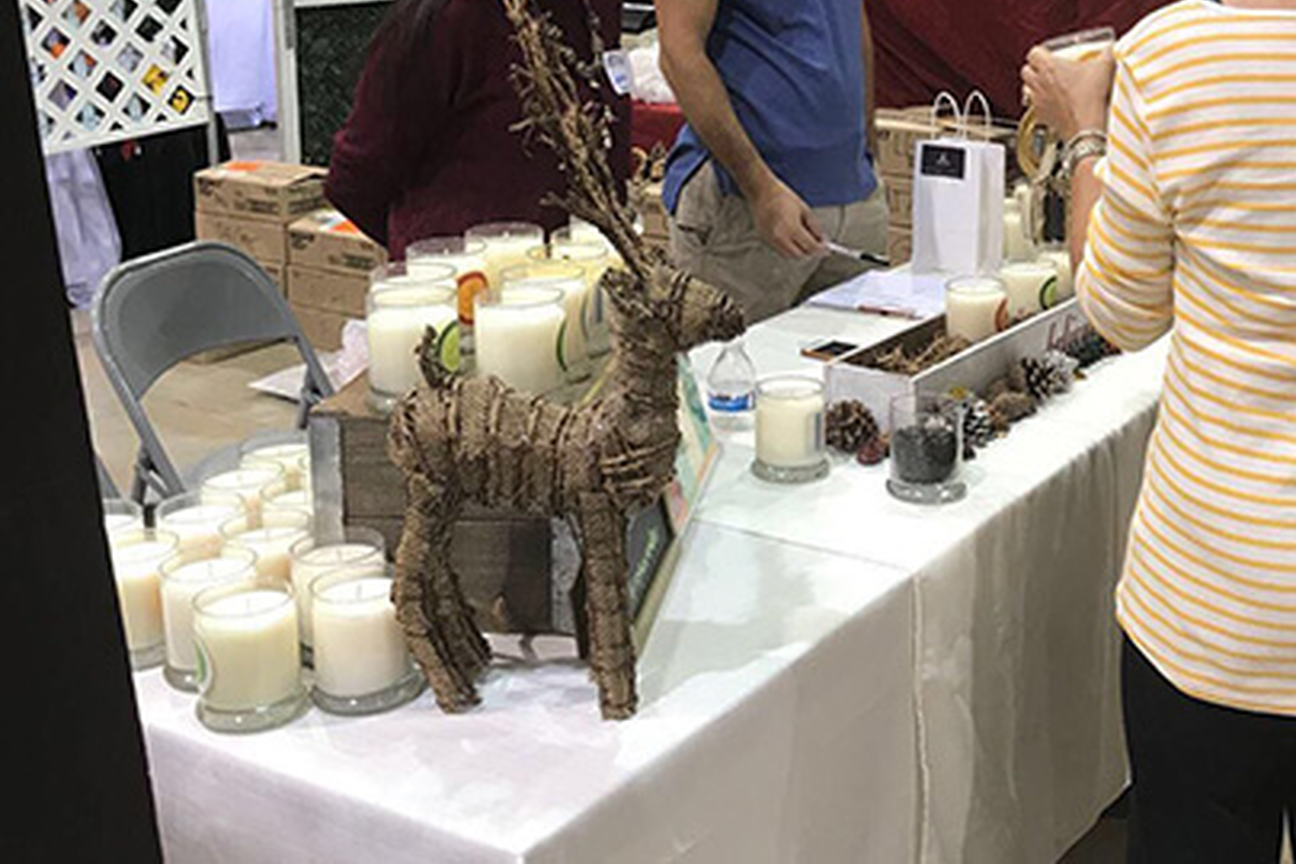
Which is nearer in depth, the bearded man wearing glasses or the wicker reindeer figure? In the comparison between the bearded man wearing glasses and the wicker reindeer figure, the closer to the camera is the wicker reindeer figure.
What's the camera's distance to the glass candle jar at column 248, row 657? From the lens, the glass candle jar at column 248, row 657 is about 1.91m away.
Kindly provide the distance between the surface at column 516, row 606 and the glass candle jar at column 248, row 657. The vector from the surface at column 516, row 606 to the glass candle jar at column 248, row 657 has a length of 0.22m.
